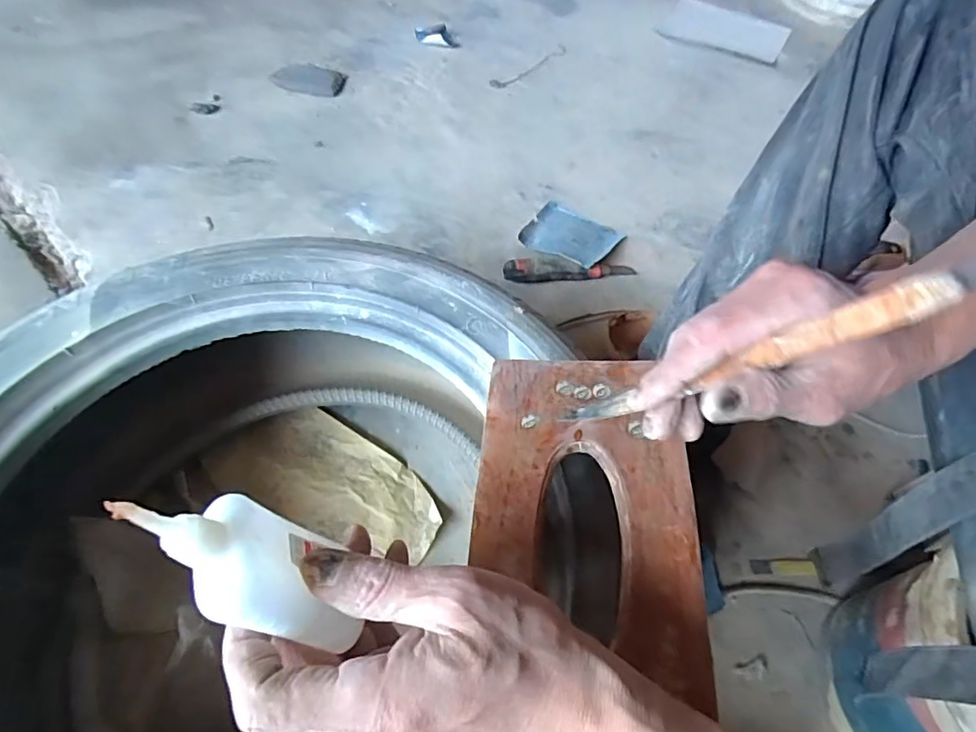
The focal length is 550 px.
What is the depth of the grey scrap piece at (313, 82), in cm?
103.7
